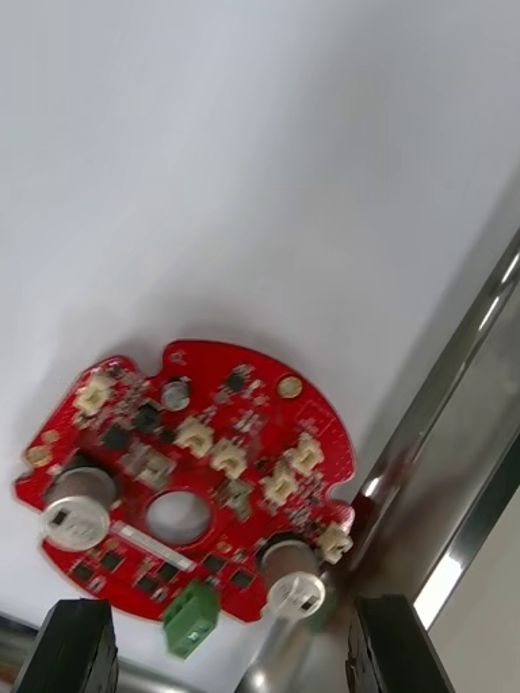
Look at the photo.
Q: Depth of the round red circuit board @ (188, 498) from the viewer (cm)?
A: 15.2 centimetres
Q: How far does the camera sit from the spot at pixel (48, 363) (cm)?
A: 14.0 centimetres
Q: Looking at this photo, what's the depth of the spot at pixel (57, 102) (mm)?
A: 130 millimetres
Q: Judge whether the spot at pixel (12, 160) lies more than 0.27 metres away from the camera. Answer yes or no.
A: No
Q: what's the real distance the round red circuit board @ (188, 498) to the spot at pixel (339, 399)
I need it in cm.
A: 5.4 centimetres
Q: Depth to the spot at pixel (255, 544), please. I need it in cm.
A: 15.5 centimetres
